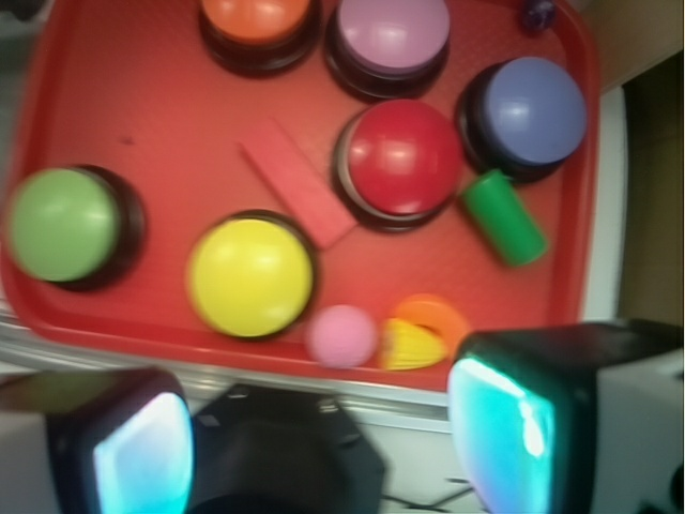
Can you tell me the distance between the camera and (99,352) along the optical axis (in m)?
0.243

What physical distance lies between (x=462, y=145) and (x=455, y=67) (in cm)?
6.1

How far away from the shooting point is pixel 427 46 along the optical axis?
21.5 centimetres

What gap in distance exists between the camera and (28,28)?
0.248 metres

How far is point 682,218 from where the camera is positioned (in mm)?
213

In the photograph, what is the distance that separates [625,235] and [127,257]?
1.193 ft

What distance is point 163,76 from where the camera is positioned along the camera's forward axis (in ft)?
0.797

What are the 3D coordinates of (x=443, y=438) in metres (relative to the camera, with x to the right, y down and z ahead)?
(0.085, 0.127, 0.248)

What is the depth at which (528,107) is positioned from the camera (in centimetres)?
21.3

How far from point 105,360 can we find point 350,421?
0.586ft

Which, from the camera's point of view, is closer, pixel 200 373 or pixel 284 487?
pixel 284 487

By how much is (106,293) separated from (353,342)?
0.175 meters

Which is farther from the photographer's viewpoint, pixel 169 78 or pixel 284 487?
pixel 169 78

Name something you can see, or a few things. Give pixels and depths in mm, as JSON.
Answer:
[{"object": "red tray", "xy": [139, 107], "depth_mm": 242}]

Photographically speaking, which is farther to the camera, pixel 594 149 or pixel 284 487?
pixel 594 149

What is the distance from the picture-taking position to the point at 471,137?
0.228 meters

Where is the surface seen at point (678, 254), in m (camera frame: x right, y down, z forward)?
(0.240, -0.005, 0.215)

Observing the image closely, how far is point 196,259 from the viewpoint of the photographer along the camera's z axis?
211 mm
